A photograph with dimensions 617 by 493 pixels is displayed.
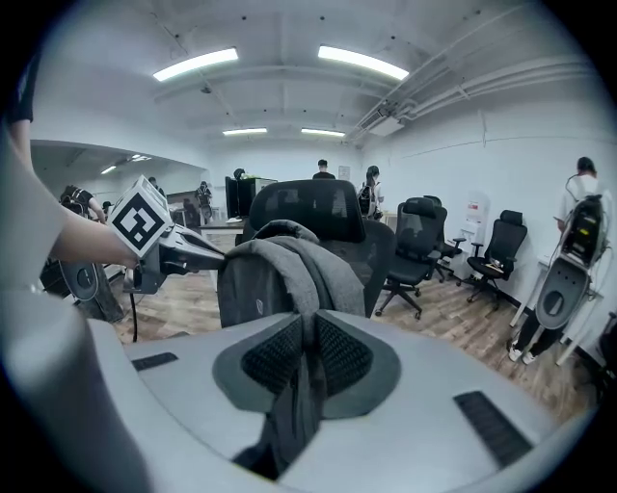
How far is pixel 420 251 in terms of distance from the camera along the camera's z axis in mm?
1377

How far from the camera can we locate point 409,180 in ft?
10.318

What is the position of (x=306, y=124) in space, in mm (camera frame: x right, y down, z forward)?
(-123, -3903, 4086)

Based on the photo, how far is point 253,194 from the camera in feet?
5.768

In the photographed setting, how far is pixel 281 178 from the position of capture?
5.291 meters

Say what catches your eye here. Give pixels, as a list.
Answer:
- backpack [275, 274]

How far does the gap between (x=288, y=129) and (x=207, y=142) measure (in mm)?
3204

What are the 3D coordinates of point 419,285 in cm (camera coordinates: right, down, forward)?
(152.3, 60.7, 169.4)

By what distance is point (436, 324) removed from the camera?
3.442 ft

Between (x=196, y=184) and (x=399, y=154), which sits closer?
(x=399, y=154)

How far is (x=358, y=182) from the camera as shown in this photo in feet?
19.117

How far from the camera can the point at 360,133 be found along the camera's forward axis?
13.705 feet

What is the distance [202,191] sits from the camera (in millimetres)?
4140

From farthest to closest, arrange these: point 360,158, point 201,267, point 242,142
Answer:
1. point 360,158
2. point 242,142
3. point 201,267

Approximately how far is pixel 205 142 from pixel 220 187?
1.889 m

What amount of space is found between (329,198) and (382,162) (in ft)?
16.788

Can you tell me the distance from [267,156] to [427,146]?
5.077 meters

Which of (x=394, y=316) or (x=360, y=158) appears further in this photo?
(x=360, y=158)
